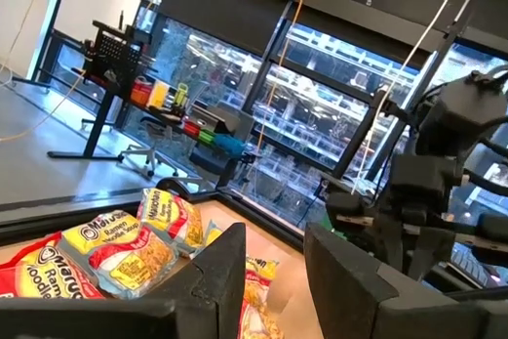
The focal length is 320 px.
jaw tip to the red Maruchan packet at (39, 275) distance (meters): 0.253
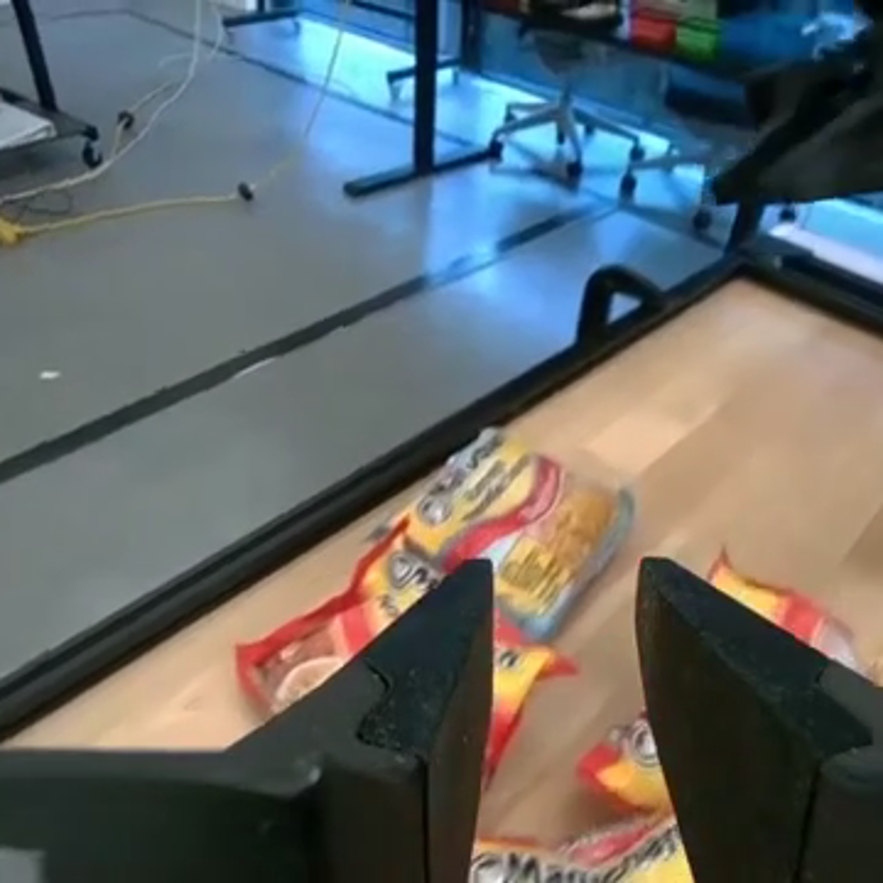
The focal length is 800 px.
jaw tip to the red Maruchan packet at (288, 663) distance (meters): 0.313
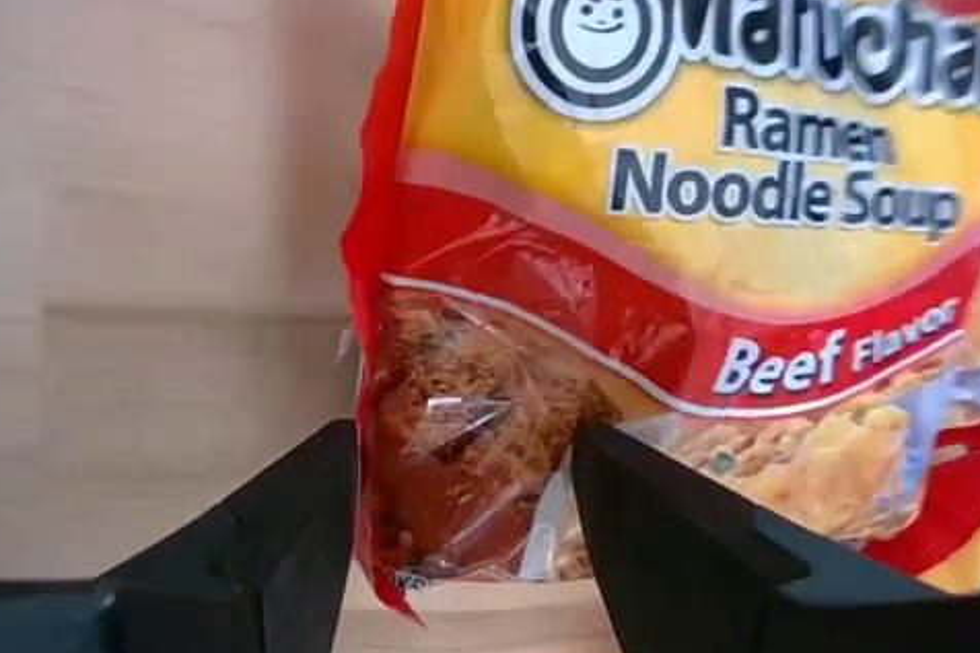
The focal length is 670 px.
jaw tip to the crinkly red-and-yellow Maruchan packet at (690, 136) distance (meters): 0.057
